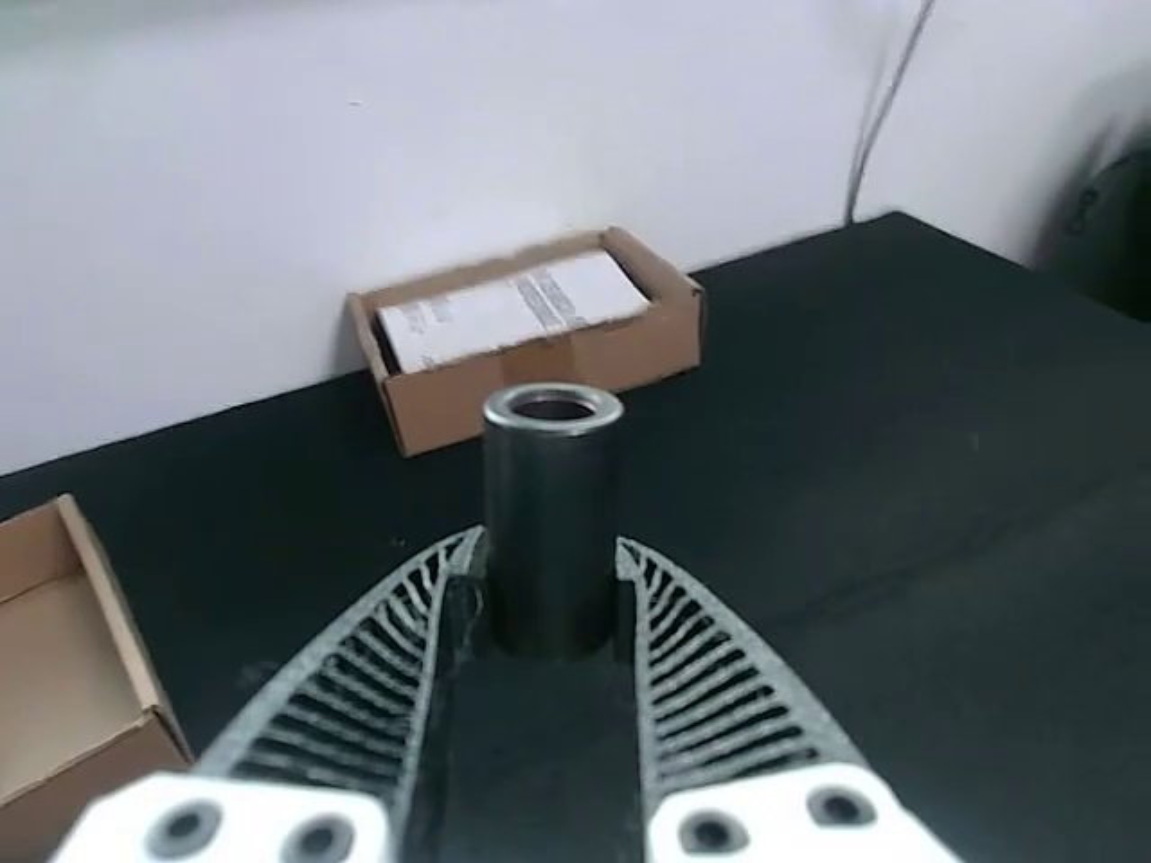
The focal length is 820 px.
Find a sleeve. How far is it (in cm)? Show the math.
Pixel: (549, 524)
Endpoints: (484, 517), (615, 524)
Size in the image = √((615 − 484)² + (524 − 517)²) = 131 px
Physical size ≈ 2.0 cm
Distance from the camera = focal length × physical size ÷ size in the image = 820 × 2.0 ÷ 131 = 12.5 cm
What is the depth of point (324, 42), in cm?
42.2
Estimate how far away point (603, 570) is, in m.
0.122
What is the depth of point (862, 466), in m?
0.383
